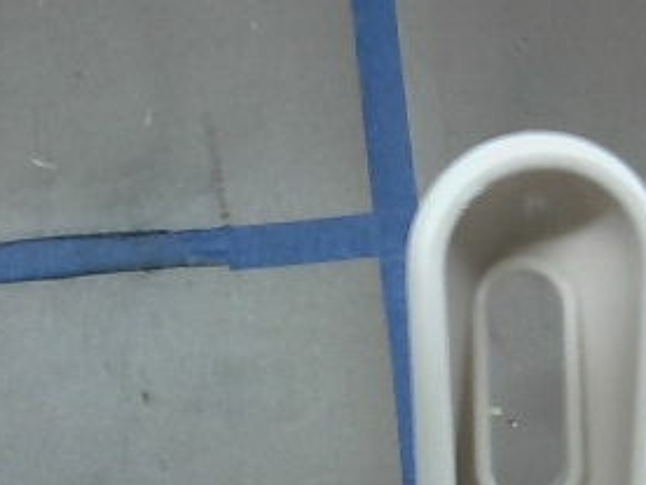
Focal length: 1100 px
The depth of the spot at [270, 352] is 23.9 centimeters.
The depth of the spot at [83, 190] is 25.1 centimeters.
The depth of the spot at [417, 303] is 13.0 centimeters.
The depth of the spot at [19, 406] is 24.2 centimeters.
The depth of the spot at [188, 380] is 23.9 centimeters.
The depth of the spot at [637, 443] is 13.4 centimeters.
